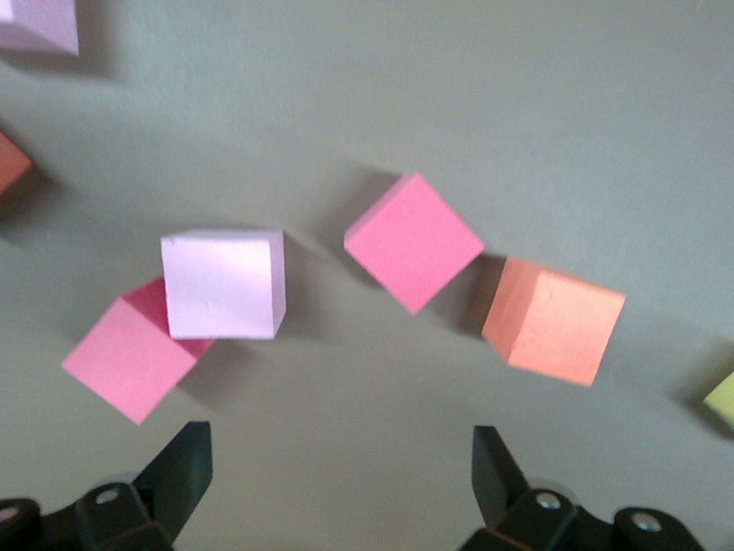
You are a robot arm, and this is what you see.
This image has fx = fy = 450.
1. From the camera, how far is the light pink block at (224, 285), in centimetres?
The light pink block at (224, 285) lies at roughly 26.2 centimetres from the camera.
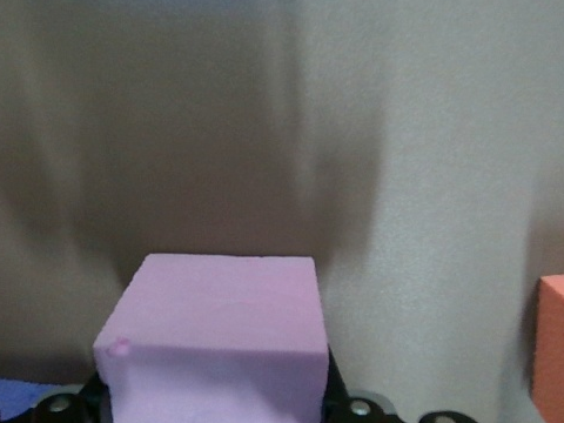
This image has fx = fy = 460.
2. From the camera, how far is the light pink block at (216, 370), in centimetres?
The light pink block at (216, 370) lies at roughly 11.5 centimetres from the camera.
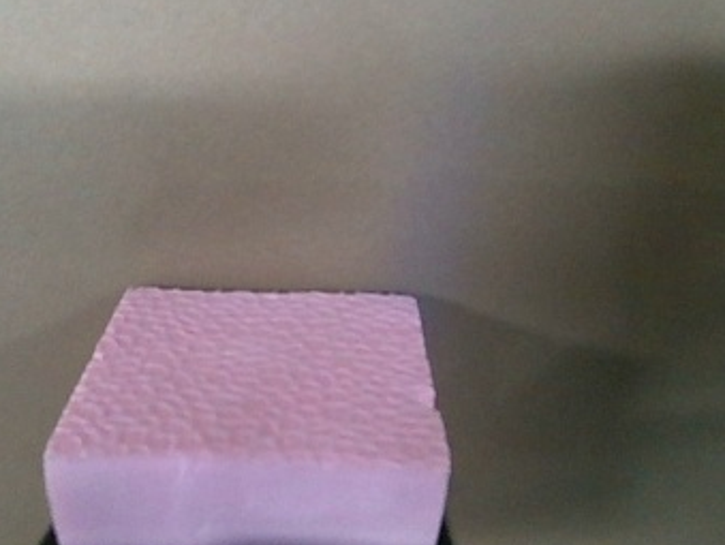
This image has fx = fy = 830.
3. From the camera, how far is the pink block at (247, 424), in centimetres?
The pink block at (247, 424) lies at roughly 12.6 centimetres from the camera.
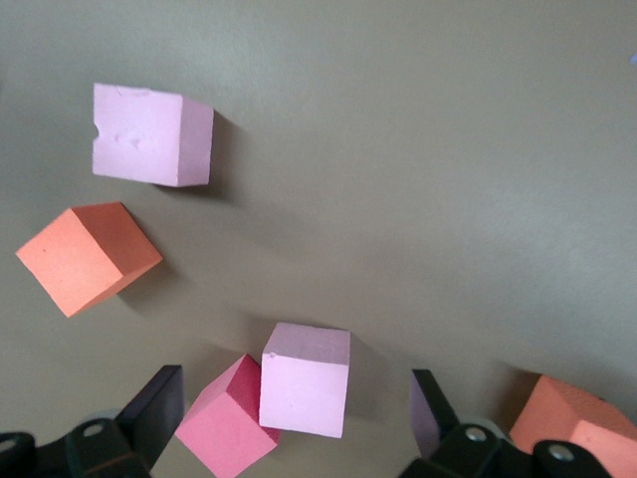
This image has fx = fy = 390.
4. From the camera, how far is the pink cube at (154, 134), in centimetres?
The pink cube at (154, 134) lies at roughly 25.7 centimetres from the camera.
